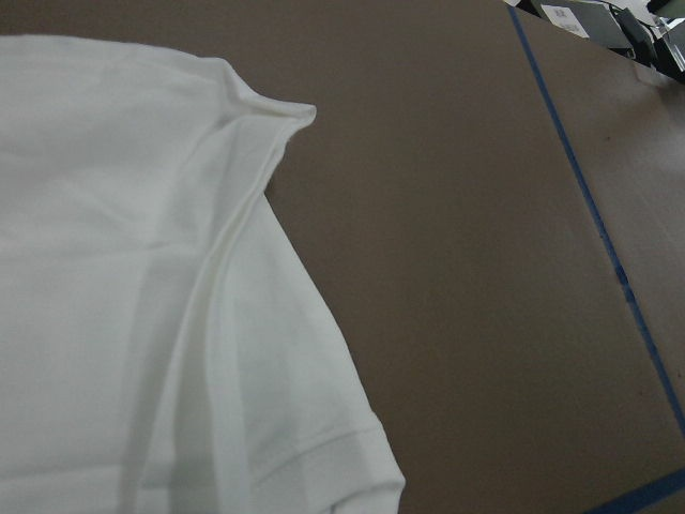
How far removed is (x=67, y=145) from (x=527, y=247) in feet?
0.84

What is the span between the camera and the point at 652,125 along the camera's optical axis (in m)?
0.52

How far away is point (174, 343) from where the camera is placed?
0.577ft

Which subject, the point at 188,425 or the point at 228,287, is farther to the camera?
the point at 228,287

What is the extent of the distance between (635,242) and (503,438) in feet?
0.78

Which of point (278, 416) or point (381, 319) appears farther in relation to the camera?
point (381, 319)

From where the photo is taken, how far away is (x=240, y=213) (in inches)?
8.39

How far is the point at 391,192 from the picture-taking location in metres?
0.27

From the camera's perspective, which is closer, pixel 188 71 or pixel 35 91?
pixel 35 91

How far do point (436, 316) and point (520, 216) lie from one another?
0.382 ft

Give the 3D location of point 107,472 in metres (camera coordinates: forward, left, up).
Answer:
(0.149, 0.071, -0.066)

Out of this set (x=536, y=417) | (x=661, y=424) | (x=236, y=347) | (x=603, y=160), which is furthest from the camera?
(x=603, y=160)

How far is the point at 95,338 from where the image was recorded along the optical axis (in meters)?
0.16

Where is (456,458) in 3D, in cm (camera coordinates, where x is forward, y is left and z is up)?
(21.8, -5.0, -9.0)

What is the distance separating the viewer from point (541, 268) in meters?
0.31

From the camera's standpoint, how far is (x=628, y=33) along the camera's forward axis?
0.75m

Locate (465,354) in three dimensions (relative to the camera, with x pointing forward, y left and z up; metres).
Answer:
(0.247, -0.060, -0.050)

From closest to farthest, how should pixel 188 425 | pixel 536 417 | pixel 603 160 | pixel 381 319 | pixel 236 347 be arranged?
pixel 188 425 < pixel 236 347 < pixel 381 319 < pixel 536 417 < pixel 603 160

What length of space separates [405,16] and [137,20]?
197mm

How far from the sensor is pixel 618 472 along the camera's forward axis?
0.27m

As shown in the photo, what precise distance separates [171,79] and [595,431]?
0.933 feet

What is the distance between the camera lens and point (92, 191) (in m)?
0.18

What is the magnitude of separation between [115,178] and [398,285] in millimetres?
134
